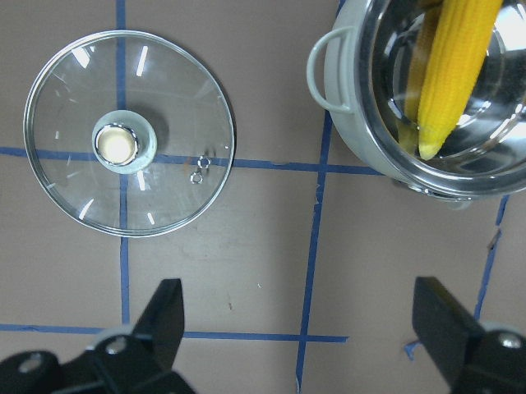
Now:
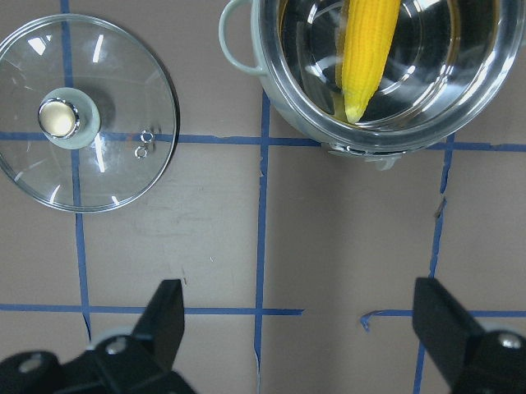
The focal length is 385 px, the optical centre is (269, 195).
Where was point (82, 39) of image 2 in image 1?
[138, 56]
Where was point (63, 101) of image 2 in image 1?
[122, 126]
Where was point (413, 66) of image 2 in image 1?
[489, 101]
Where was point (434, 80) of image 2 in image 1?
[509, 117]
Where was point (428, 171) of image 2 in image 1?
[486, 204]
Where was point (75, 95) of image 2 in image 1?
[133, 119]
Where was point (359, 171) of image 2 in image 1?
[416, 202]
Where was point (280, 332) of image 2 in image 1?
[324, 358]
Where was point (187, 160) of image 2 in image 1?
[241, 185]
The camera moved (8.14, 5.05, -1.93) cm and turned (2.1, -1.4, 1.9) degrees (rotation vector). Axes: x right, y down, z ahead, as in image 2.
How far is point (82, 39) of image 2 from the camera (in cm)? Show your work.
Match in image 1: (138, 56)
Lens distortion: small
Corrected for the turn = (138, 56) rotated by (-2.1, 1.4, -1.9) degrees = (146, 77)
Parallax in x = 146 - 82 = 64 px
Pixels from centre = 146 - 269 = -123 px
Depth = (focal length * move right - pixels from centre * move ahead) / parallax = (385 * 8.14 - (-123) * (-1.93)) / 64 = (3133.9 - 237.39) / 64 = 2896.51 / 64 = 45.3 cm
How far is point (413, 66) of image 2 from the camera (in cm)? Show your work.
Match in image 1: (489, 101)
Lens distortion: small
Corrected for the turn = (489, 101) rotated by (-2.1, 1.4, -1.9) degrees = (497, 107)
Parallax in x = 497 - 413 = 84 px
Pixels from centre = 497 - 269 = 228 px
Depth = (focal length * move right - pixels from centre * move ahead) / parallax = (385 * 8.14 - 228 * (-1.93)) / 84 = (3133.9 - (-440.04)) / 84 = 3573.94 / 84 = 42.5 cm
